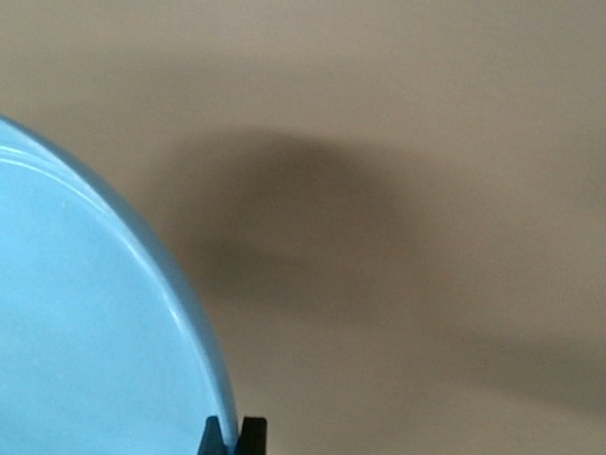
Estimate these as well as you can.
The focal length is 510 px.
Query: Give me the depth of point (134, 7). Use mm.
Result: ~251 millimeters
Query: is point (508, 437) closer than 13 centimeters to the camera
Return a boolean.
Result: false
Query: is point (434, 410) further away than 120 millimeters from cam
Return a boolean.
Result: true
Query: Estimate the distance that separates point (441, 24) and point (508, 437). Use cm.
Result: ~19.6 centimeters
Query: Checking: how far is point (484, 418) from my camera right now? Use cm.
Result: ~25.4 centimeters
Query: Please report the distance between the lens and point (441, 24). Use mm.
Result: ~206 millimeters
